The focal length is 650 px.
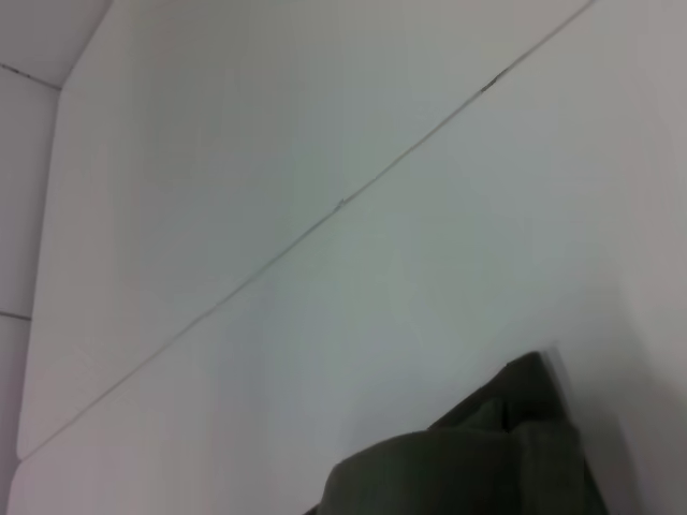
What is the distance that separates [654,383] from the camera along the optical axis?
0.749 ft

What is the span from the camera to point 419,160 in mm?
357

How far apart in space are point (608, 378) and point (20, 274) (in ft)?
2.86

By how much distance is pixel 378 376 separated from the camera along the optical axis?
1.100 ft

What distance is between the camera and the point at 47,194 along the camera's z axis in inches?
39.11

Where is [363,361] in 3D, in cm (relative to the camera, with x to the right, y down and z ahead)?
(0.7, 5.4, 34.7)

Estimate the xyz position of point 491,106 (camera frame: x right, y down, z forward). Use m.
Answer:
(0.071, -0.077, 0.326)

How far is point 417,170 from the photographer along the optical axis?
356mm

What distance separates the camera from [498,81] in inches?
12.84

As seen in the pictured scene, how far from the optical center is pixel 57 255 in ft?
2.84

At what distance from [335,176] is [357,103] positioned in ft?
0.16

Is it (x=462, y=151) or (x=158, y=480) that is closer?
(x=462, y=151)

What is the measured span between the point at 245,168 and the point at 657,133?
33.3 centimetres

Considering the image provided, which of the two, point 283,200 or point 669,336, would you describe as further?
point 283,200

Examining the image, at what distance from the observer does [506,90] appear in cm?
32.1

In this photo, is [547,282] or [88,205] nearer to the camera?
[547,282]

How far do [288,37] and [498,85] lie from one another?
0.25 meters

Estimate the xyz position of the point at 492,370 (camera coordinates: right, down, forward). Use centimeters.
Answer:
(6.2, 4.8, 28.2)

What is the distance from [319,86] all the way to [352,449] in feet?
0.84

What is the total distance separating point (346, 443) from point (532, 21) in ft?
0.76

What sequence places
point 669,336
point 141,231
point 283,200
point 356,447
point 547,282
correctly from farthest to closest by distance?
1. point 141,231
2. point 283,200
3. point 356,447
4. point 547,282
5. point 669,336

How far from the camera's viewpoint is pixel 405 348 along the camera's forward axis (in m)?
0.33

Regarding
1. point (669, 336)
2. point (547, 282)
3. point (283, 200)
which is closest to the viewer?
point (669, 336)
